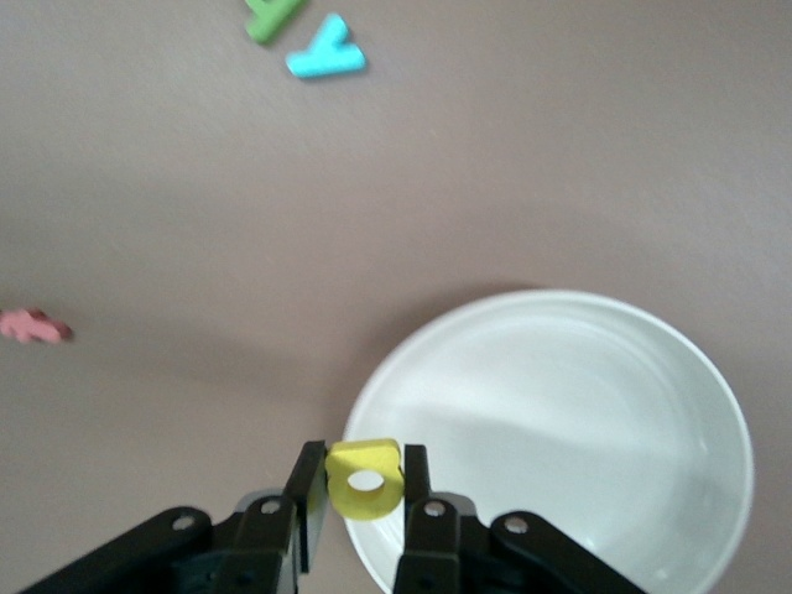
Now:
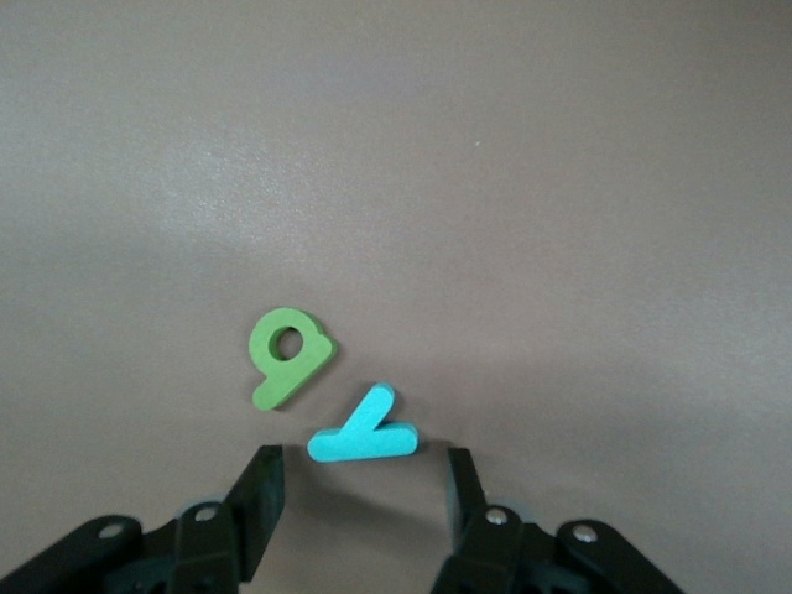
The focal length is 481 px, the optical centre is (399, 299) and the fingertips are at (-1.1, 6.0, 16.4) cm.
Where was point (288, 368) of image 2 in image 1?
[270, 5]
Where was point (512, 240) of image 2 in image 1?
out of view
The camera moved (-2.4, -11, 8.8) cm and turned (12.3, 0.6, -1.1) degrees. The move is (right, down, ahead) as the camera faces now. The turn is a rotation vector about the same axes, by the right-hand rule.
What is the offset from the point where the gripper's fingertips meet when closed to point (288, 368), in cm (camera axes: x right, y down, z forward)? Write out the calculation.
Same point in image 1: (270, 5)
Lens distortion: small
Without the rotation = (270, 5) rotated by (-12.3, -0.6, 1.1) degrees = (282, 129)
Disparity in y = 129 − 368 = -239 px
Pixels from centre = 129 − 299 = -170 px
Depth = (focal length × move down − pixels from centre × move ahead) ÷ disparity = (481 × (-11) − (-170) × 8.8) ÷ (-239) = (-5291 − (-1496)) ÷ (-239) = -3795 ÷ (-239) = 15.9 cm
Right of the camera = (x − centre x) × depth ÷ focal length = (288 − 399) × 15.9 ÷ 481 = -3.7 cm
Down from the camera = (y − centre y) × depth ÷ focal length = (368 − 299) × 15.9 ÷ 481 = 2.3 cm
From the fingertips = (right, down, depth) − fingertips = (-3.7, 2.3, 15.9) − (-1.1, 6.0, 16.4) = (-2.6, -3.7, -0.5) cm
Would the fingertips close on that exact spot? no
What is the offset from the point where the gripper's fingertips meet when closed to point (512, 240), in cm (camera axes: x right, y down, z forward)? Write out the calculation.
Same point in image 1: out of view, so can't triangulate
Depth ≈ 15.9 cm
Right of the camera = (x − centre x) × depth ÷ focal length = (512 − 399) × 15.9 ÷ 481 = 3.7 cm
Down from the camera = (y − centre y) × depth ÷ focal length = (240 − 299) × 15.9 ÷ 481 = -2.0 cm
From the fingertips = (right, down, depth) − fingertips = (3.7, -2.0, 15.9) − (-1.1, 6.0, 16.4) = (4.8, -8.0, -0.5) cm
Would the fingertips close on that exact spot? no
